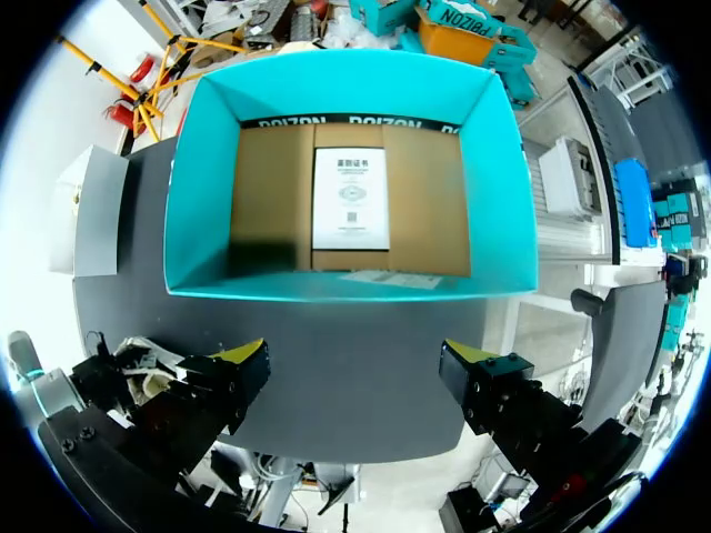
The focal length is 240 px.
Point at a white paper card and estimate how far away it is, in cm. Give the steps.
Location: (349, 174)
Endpoints: (313, 198), (387, 198)
Span in the image = 387 - 313 = 74 px
Actual span ≈ 11.1 cm
Depth = focal length * actual span / span in the image = 240 * 11.1 / 74 = 36.0 cm
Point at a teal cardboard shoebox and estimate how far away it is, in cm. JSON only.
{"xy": [458, 99], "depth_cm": 25.9}
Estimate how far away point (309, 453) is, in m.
0.352
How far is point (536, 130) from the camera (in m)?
1.002
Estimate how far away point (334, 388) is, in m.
0.351
